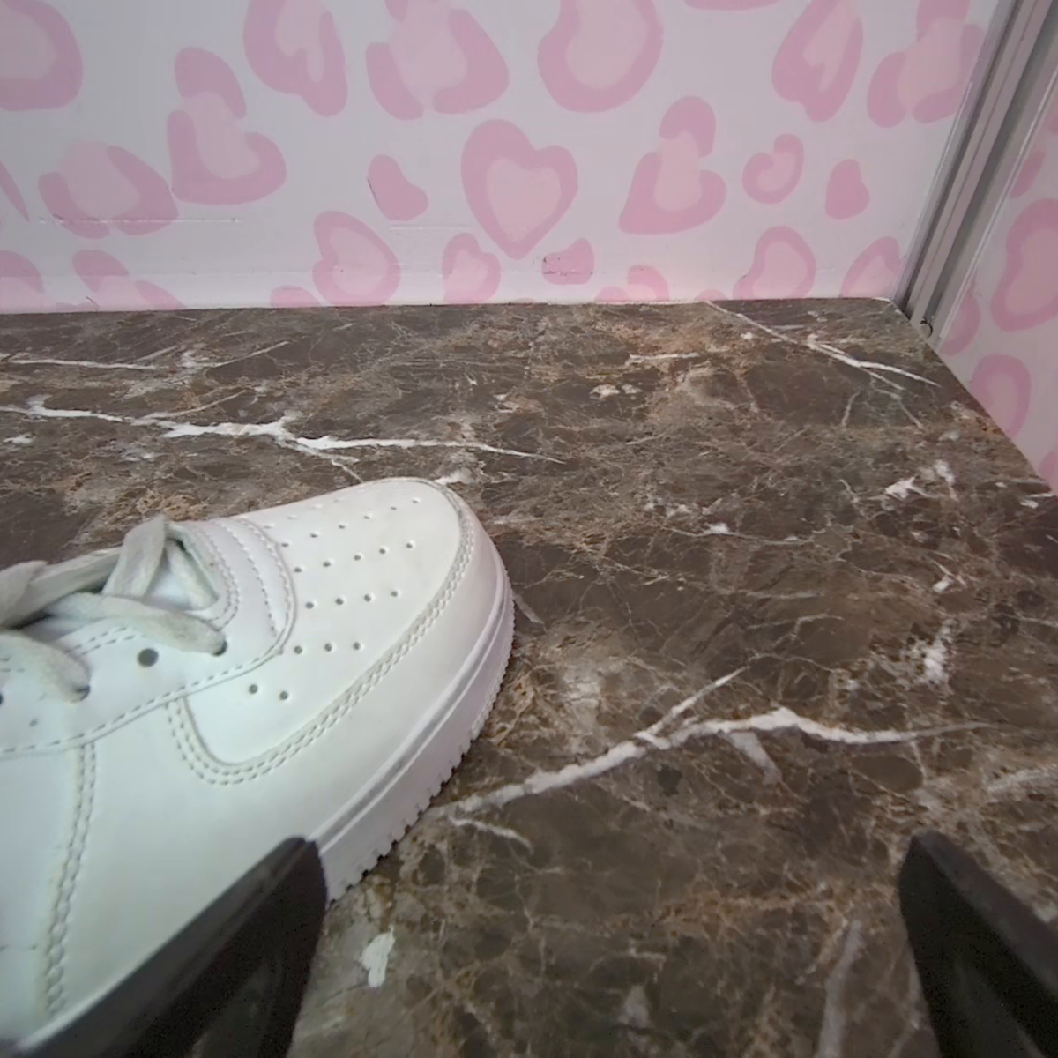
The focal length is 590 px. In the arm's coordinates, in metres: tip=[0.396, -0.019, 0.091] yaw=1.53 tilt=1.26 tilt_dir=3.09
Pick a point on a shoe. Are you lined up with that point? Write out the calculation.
Shoe: pixel (53, 747)
Spot straight below the gripper: (602, 985)
Offset right in the picture ~ -0.113 m
Offset up in the picture ~ 0.027 m
Picture right, in the arm's axes = (cos(yaw), sin(yaw)) = (cos(1.53), sin(1.53)) = (0.041, 0.999)
Picture up, in the arm's axes = (-sin(yaw), cos(yaw)) = (-0.999, 0.041)
Move = offset right * picture right + offset up * picture up = -0.113 * (0.041, 0.999) + 0.027 * (-0.999, 0.041) = (-0.032, -0.112) m
New position = tip + move = (0.396, -0.019) + (-0.032, -0.112) = (0.364, -0.131) m
Distance to move = sqrt((-0.032)**2 + (-0.112)**2) = 0.116 m
Lined up (within 0.02 m)? 0.116 >= 0.02, so no
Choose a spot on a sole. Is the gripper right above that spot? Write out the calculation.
Sole: pixel (359, 839)
Spot straight below the gripper: (602, 985)
Offset right in the picture ~ -0.064 m
Offset up in the picture ~ 0.027 m
Picture right, in the arm's axes = (cos(yaw), sin(yaw)) = (cos(1.53), sin(1.53)) = (0.041, 0.999)
Picture up, in the arm's axes = (-sin(yaw), cos(yaw)) = (-0.999, 0.041)
Move = offset right * picture right + offset up * picture up = -0.064 * (0.041, 0.999) + 0.027 * (-0.999, 0.041) = (-0.030, -0.063) m
New position = tip + move = (0.396, -0.019) + (-0.030, -0.063) = (0.366, -0.082) m
Distance to move = sqrt((-0.030)**2 + (-0.063)**2) = 0.070 m
Lined up (within 0.02 m)? 0.070 >= 0.02, so no
